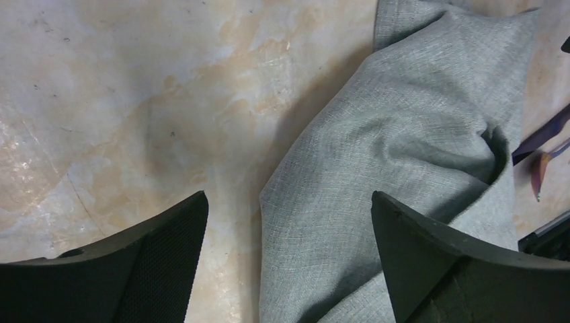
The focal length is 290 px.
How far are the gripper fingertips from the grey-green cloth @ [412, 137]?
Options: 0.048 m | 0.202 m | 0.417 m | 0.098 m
0.098 m
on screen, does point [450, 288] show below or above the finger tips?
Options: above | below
below
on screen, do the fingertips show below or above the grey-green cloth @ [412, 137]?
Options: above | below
below
